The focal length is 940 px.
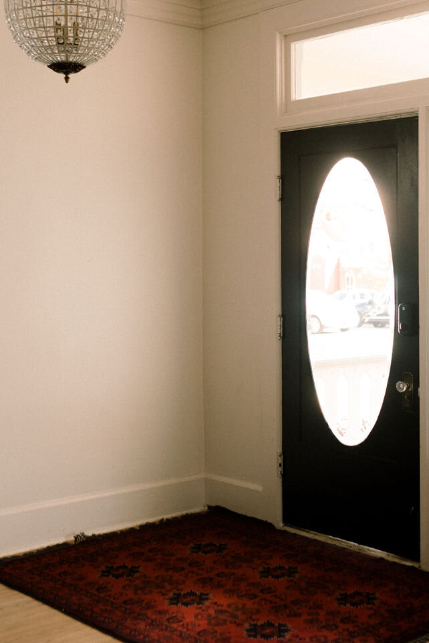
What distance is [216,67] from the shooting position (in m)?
5.27

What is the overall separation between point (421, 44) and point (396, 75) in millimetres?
185

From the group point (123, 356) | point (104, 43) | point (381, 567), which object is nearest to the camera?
point (104, 43)

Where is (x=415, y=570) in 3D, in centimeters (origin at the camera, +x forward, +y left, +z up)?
(429, -91, -113)

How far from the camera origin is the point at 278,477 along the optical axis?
16.5ft

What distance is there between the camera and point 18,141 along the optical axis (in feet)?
15.1

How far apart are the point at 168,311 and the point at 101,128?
1081 millimetres

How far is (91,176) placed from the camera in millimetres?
4903

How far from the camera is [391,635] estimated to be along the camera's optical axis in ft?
11.8

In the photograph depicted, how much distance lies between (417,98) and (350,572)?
85.3 inches

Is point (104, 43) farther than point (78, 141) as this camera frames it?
No

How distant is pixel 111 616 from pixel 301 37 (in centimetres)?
296

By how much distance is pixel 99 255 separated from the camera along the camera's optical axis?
195 inches

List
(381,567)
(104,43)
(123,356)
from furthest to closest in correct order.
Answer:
(123,356)
(381,567)
(104,43)

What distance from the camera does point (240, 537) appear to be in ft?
15.9

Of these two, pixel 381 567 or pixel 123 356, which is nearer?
pixel 381 567

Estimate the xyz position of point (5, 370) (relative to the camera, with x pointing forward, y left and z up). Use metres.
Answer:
(4.63, 1.02, -0.24)

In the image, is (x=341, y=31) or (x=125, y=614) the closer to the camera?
(x=125, y=614)

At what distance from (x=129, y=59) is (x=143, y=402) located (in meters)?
1.88

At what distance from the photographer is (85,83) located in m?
4.84

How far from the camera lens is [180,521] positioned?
17.0 ft

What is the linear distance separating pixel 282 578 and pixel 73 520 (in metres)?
1.24

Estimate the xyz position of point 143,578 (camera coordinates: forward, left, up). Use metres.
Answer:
(4.25, 0.32, -1.15)
